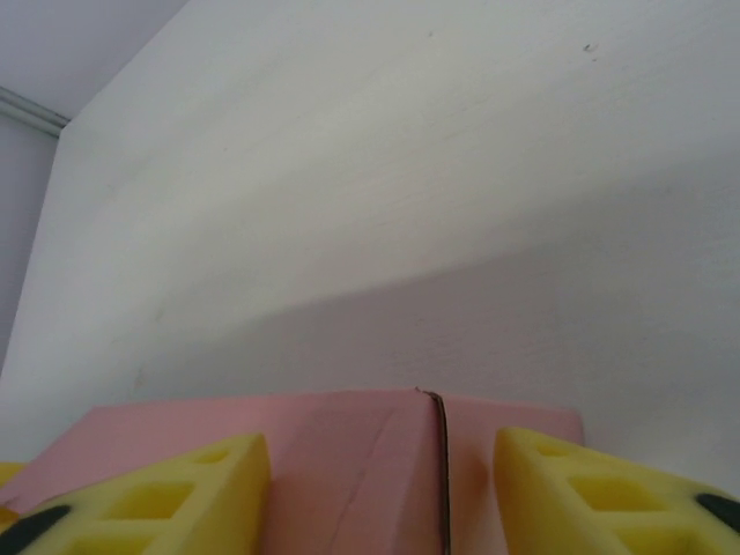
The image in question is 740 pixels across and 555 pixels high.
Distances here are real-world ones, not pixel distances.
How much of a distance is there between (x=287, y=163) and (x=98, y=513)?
0.267 metres

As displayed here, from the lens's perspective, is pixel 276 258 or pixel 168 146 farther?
pixel 168 146

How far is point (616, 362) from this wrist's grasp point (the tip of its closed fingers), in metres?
0.106

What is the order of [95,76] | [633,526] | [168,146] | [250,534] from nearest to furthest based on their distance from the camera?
1. [633,526]
2. [250,534]
3. [168,146]
4. [95,76]

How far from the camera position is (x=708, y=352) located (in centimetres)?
14.2

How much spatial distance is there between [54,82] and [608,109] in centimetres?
73.0

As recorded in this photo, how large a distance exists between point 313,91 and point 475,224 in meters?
0.171

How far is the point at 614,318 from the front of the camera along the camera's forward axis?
0.528ft

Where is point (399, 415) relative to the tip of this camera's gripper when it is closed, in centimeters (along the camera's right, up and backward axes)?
(0.5, 0.7, -0.1)

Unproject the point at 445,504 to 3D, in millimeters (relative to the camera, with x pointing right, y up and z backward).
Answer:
(14, -43, -85)

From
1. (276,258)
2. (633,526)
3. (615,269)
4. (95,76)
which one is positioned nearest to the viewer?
(633,526)

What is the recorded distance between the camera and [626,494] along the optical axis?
71 mm

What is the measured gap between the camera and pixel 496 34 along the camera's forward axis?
22.8cm

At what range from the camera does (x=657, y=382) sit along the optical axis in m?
0.148

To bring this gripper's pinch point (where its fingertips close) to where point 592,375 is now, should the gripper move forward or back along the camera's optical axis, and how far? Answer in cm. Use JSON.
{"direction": "forward", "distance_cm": 6.7}

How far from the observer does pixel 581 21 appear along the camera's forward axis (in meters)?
0.202

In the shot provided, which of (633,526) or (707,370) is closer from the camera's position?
(633,526)

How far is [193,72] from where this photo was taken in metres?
0.444

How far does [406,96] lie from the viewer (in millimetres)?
255

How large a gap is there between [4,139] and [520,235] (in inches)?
30.38

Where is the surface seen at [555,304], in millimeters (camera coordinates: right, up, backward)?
(71, -11, -175)

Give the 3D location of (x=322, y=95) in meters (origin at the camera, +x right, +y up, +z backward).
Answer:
(-0.034, 0.122, -0.303)

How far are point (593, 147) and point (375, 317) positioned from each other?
0.123 metres

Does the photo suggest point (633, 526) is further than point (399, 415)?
No

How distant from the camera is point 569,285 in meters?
0.174

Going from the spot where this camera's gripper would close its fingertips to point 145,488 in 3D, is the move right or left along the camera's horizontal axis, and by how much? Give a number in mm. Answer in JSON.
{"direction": "left", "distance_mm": 37}

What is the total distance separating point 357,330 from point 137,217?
1.004ft
